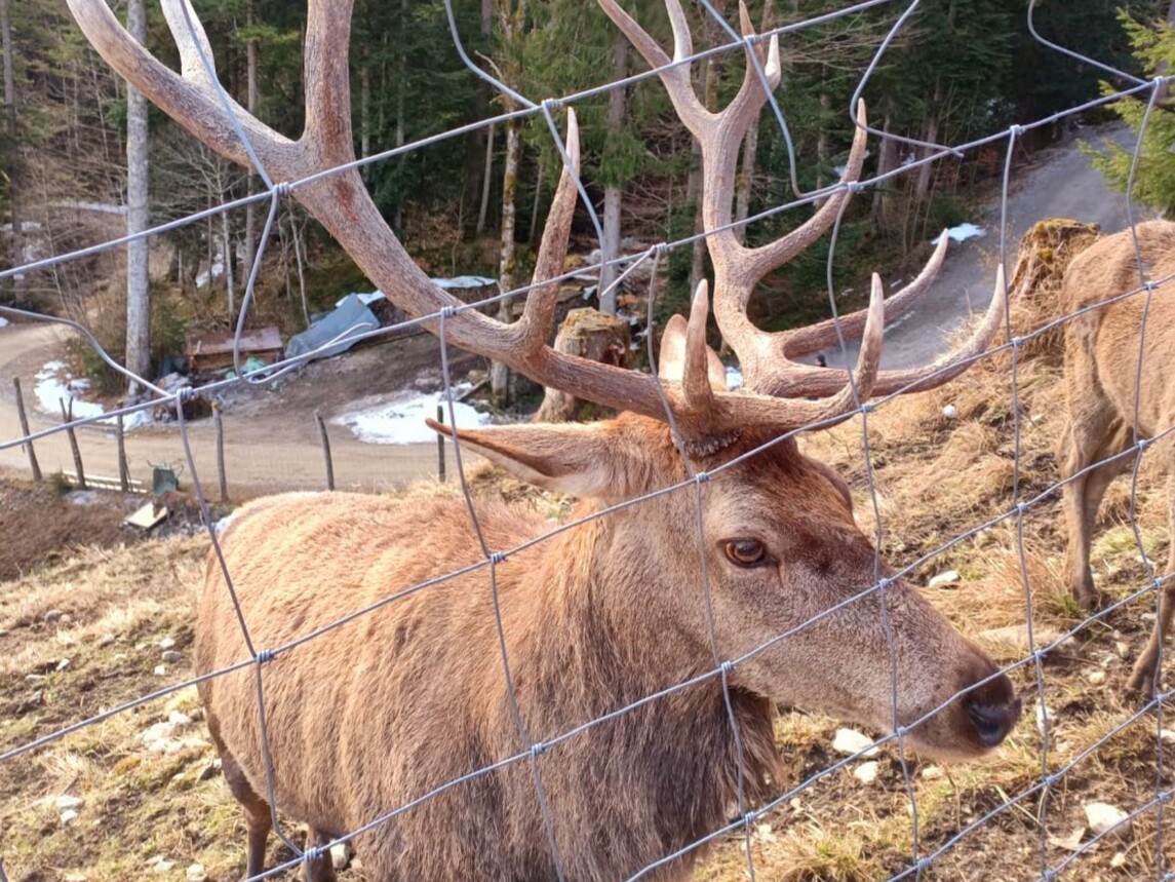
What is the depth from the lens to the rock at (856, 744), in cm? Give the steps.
Edges: (833, 737), (880, 751)
Physical size across the line of sight ≈ 17.7 cm
Apparent size = √((880 - 833)² + (751 - 737)²) = 49 px
Focal length ≈ 990 px
Depth = focal length × physical size / apparent size = 990 × 17.7 / 49 = 357.6 cm
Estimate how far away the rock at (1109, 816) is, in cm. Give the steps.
Edges: (1085, 817), (1128, 817)
Physical size across the line of sight ≈ 13.3 cm
Apparent size = 1128 - 1085 = 43 px
Depth = focal length × physical size / apparent size = 990 × 13.3 / 43 = 306.2 cm
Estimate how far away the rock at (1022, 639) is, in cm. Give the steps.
Edges: (985, 641), (1069, 635)
Physical size across the line of sight ≈ 34.3 cm
Apparent size = √((1069 - 985)² + (641 - 635)²) = 84 px
Depth = focal length × physical size / apparent size = 990 × 34.3 / 84 = 404.2 cm
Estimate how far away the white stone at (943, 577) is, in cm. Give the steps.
Edges: (927, 585), (960, 575)
Physical size across the line of sight ≈ 15.8 cm
Apparent size = √((960 - 927)² + (585 - 575)²) = 34 px
Depth = focal length × physical size / apparent size = 990 × 15.8 / 34 = 460.1 cm
